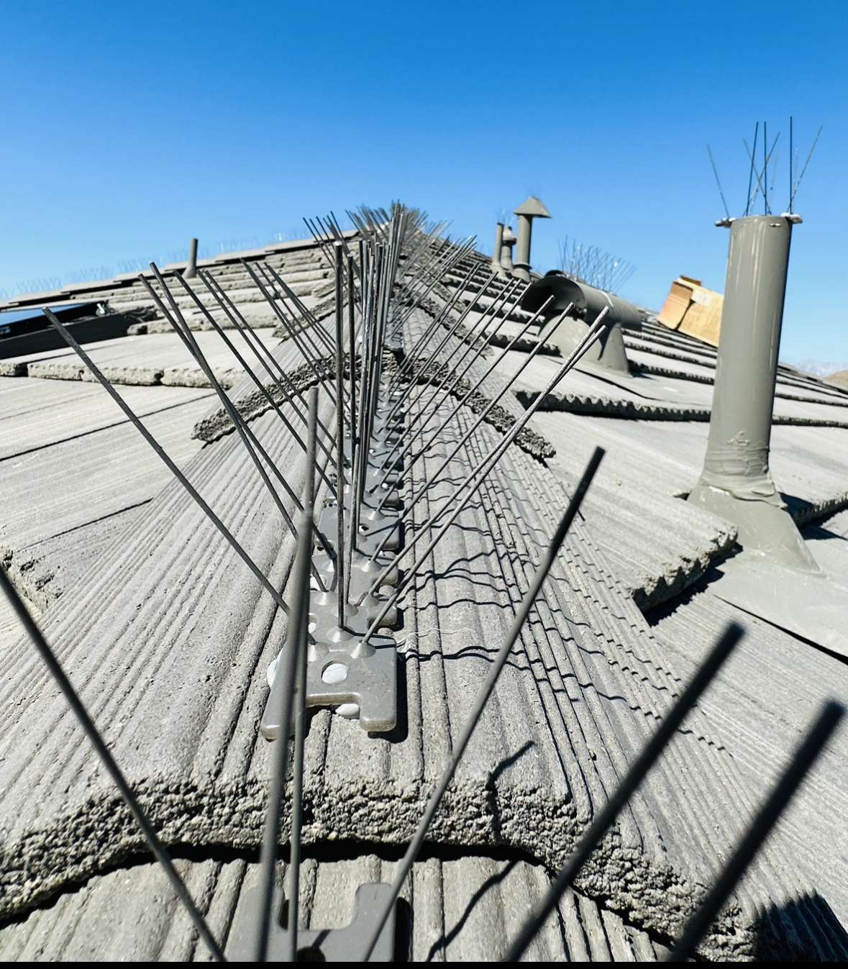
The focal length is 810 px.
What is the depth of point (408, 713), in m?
0.248
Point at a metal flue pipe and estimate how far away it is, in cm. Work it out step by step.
Pixel: (750, 393)
Endpoints: (750, 549), (753, 215)
Size in the image = √((753 − 750)² + (549 − 215)²) = 334 px
True size ≈ 33.1 cm
Distance from the camera = focal length × true size ÷ size in the image = 810 × 33.1 ÷ 334 = 80.3 cm
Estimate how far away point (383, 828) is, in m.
0.218
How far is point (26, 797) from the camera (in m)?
0.214
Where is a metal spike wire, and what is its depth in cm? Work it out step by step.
Pixel: (300, 711)
Endpoints: (292, 960), (315, 390)
Size in the image = √((315 − 292)² + (960 − 390)²) = 570 px
True size ≈ 12.4 cm
Distance from the camera = focal length × true size ÷ size in the image = 810 × 12.4 ÷ 570 = 17.6 cm
